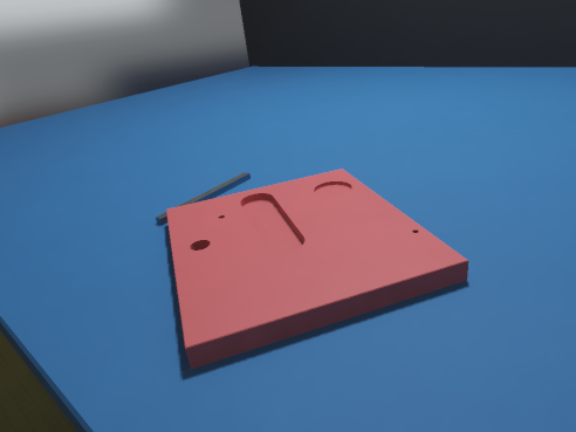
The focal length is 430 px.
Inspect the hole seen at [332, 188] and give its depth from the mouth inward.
0.003 meters

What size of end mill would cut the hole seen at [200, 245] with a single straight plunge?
0.015 meters

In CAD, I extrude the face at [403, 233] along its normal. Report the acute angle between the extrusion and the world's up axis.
0°

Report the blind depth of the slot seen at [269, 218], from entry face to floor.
0.007 meters

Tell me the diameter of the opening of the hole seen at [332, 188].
0.034 meters

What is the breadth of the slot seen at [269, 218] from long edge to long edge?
0.030 meters

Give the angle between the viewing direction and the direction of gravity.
64°

